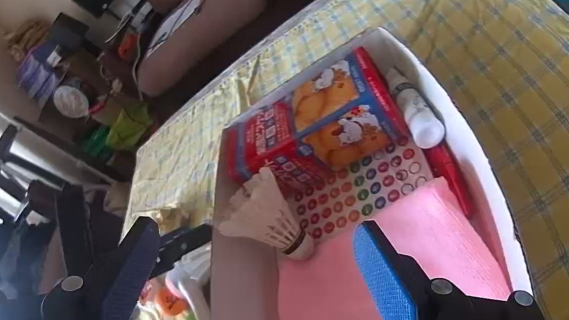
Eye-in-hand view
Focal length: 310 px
- the biscuit box @ (x=340, y=115) real width: 3.2 inches
